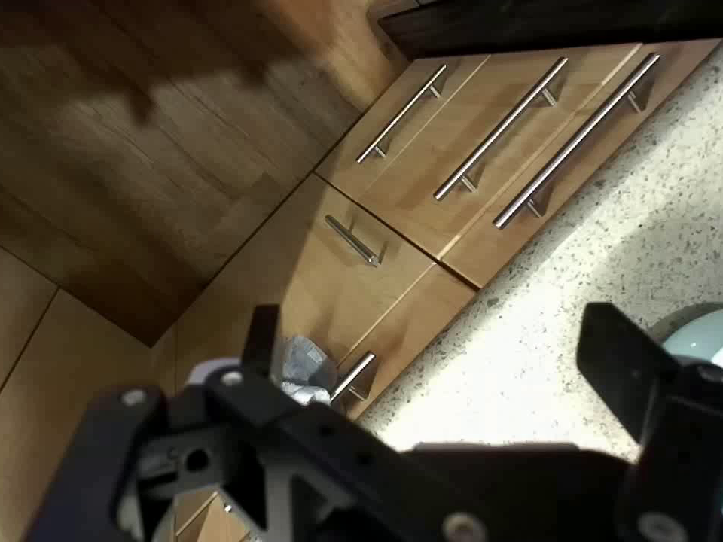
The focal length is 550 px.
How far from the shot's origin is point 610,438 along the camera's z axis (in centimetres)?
51.4

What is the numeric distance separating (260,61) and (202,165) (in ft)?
0.842

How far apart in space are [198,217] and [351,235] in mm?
568

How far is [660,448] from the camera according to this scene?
9.1 centimetres

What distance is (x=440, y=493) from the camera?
7.6 centimetres

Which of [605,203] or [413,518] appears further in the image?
[605,203]

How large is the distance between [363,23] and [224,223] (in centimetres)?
53.3

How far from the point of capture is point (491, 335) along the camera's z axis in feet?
1.458

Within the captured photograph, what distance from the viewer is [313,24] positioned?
3.857ft

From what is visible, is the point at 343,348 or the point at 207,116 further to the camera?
the point at 207,116

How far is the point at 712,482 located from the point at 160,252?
4.088 ft

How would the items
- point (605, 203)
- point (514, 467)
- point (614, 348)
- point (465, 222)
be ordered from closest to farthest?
point (514, 467) → point (614, 348) → point (605, 203) → point (465, 222)

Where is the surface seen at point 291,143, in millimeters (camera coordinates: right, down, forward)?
(-161, -290, 1248)

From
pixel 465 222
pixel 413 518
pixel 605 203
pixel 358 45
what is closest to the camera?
pixel 413 518

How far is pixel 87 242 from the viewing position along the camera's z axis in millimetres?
1170

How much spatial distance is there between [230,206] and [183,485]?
117.8cm

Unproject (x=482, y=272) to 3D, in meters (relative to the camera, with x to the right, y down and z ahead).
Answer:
(0.115, 0.001, 0.534)

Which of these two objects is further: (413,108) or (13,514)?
(413,108)

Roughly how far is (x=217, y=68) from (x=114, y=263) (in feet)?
1.578

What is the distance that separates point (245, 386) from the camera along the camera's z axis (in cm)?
11.2

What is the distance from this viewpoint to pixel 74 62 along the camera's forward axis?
1072 mm

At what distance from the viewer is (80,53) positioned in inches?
42.14

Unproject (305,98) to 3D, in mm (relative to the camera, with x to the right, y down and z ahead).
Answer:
(-126, -383, 1226)
